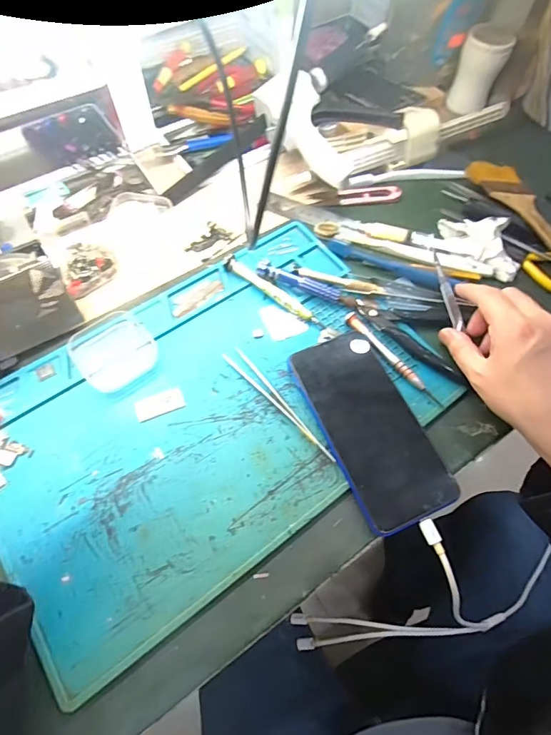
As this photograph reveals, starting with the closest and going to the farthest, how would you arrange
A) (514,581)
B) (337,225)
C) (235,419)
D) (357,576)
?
(235,419) → (337,225) → (514,581) → (357,576)

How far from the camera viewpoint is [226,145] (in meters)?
0.490

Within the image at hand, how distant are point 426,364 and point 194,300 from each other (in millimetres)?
225

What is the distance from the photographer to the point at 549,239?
419 mm

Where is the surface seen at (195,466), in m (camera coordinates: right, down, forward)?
(-0.063, 0.079, 0.336)

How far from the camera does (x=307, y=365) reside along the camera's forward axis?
14.42 inches

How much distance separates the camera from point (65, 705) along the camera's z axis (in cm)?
26.3

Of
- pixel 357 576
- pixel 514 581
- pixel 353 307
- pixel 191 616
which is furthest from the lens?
pixel 357 576

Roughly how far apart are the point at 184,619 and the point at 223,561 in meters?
0.044

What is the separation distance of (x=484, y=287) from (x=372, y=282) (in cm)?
10.4

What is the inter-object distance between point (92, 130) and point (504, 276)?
0.488m

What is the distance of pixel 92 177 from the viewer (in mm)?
486

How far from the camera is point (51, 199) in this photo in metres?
0.466

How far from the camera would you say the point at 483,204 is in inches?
17.85

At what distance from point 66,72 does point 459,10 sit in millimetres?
440

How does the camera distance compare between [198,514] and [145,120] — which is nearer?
[198,514]

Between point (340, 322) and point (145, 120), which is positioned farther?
point (145, 120)

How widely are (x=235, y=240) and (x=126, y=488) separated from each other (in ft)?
0.881

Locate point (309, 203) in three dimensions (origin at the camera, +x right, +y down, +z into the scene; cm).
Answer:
(3.9, -18.7, 48.2)

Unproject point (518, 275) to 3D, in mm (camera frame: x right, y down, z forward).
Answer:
(249, -95, 432)

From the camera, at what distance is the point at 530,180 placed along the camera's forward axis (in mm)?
525

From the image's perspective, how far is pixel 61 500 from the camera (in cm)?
32.3

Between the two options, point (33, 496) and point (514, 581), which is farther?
point (514, 581)
